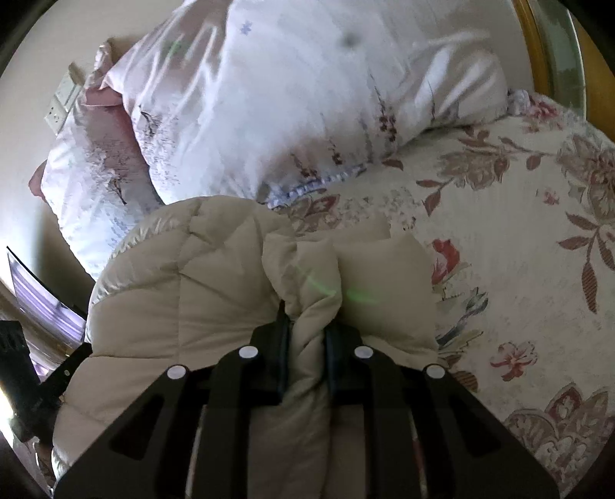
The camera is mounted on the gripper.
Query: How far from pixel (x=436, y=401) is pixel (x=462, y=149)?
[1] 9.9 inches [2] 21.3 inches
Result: [1]
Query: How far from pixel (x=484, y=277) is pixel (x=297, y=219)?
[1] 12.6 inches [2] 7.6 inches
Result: [2]
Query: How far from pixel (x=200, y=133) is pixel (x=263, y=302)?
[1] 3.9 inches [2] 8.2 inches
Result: [2]
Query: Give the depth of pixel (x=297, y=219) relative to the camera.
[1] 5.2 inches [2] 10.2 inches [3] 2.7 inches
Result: [2]
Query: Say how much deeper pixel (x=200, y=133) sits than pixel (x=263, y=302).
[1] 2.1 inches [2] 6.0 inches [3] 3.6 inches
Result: [3]
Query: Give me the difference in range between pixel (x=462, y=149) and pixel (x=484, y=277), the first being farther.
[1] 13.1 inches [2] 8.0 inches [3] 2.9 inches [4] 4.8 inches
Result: [3]
